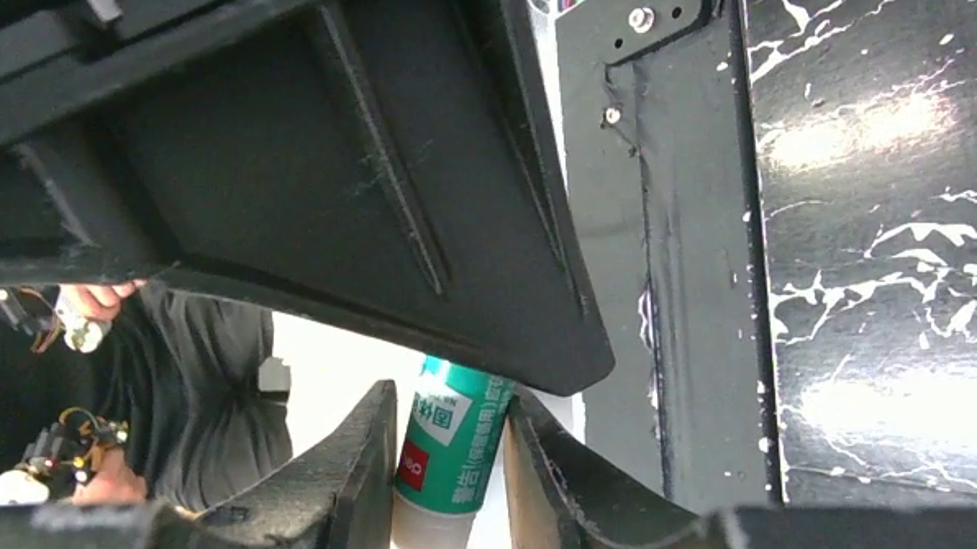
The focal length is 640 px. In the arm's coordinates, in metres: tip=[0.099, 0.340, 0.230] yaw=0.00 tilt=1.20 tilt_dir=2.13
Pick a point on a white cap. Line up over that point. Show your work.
White cap: pixel (428, 538)
Spot straight below the gripper: (858, 362)
Gap right in the image ≈ 0.014 m (as if seen from straight overhead; perspective puts the point's pixel left of the landing spot)
Gap up in the image ≈ -0.028 m
Image right, in the arm's axes = (cos(yaw), sin(yaw)) = (cos(0.00), sin(0.00)) = (1.000, 0.000)
Image up, in the arm's axes = (-sin(yaw), cos(yaw)) = (0.000, 1.000)
Move = gap right · image right + gap up · image up = 0.014 · (1.000, 0.000) + (-0.028) · (0.000, 1.000) = (0.014, -0.028) m
Goal = tip + move = (0.099, 0.340) + (0.014, -0.028) = (0.113, 0.312) m
Distance to move = √(0.014² + (-0.028)²) = 0.031 m
Lined up to begin with (within 0.02 m)? 0.031 ≥ 0.02, so no
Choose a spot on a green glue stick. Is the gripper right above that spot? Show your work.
Green glue stick: pixel (458, 415)
Spot straight below the gripper: (858, 362)
Gap right in the image ≈ 0.024 m (as if seen from straight overhead; perspective puts the point's pixel left of the landing spot)
Gap up in the image ≈ -0.002 m
Image right, in the arm's axes = (cos(yaw), sin(yaw)) = (cos(0.00), sin(0.00)) = (1.000, 0.000)
Image up, in the arm's axes = (-sin(yaw), cos(yaw)) = (0.000, 1.000)
Move = gap right · image right + gap up · image up = 0.024 · (1.000, 0.000) + (-0.002) · (0.000, 1.000) = (0.024, -0.002) m
Goal = tip + move = (0.099, 0.340) + (0.024, -0.002) = (0.123, 0.338) m
Distance to move = √(0.024² + (-0.002)²) = 0.024 m
Lined up (within 0.02 m)? 0.024 ≥ 0.02, so no
